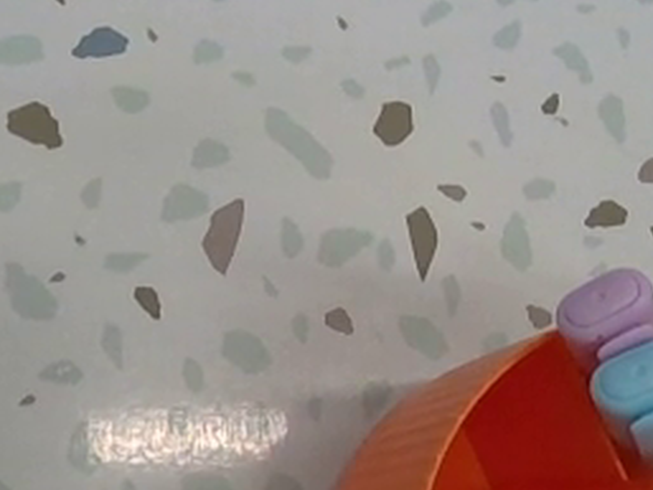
point [275, 275] camera distance ... 34.6 cm
sensor-to-point [174, 181] distance ... 34.3 cm
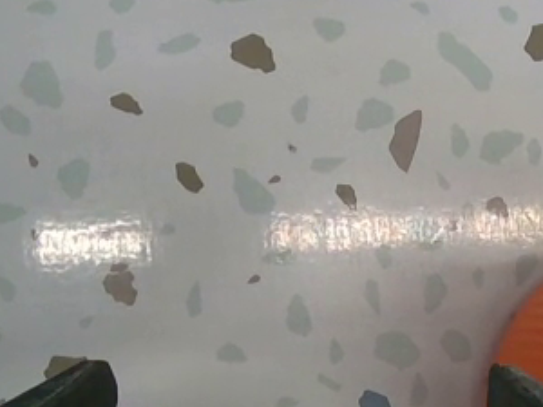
point [245, 265] camera distance ... 28.7 cm
sensor-to-point [26, 118] distance ... 28.5 cm
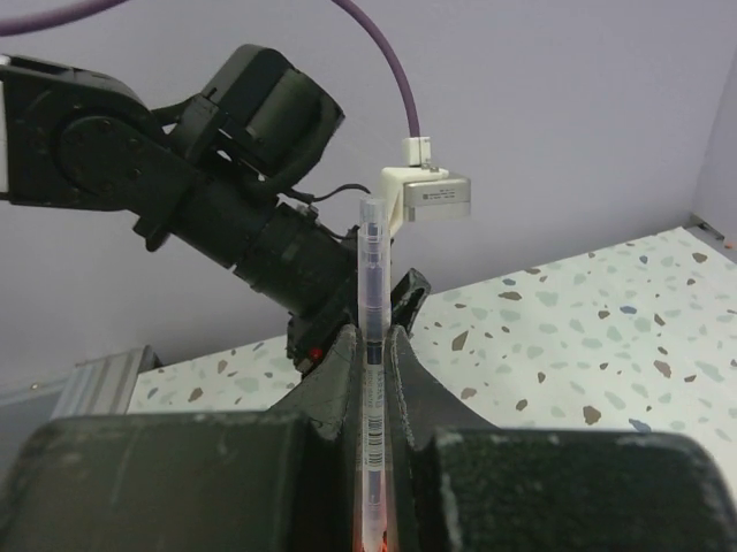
point [661, 220] camera distance ... 59.9 cm
sensor-to-point [653, 182] distance ... 56.3 cm
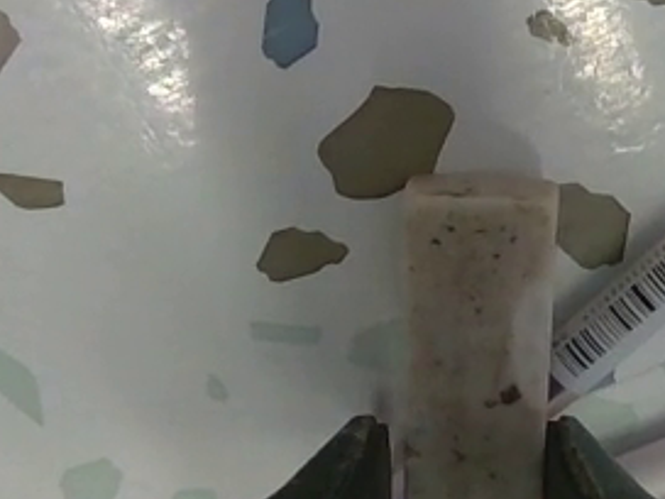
point [372, 86] camera distance ... 12.6 cm
sensor-to-point [248, 221] distance ... 13.6 cm
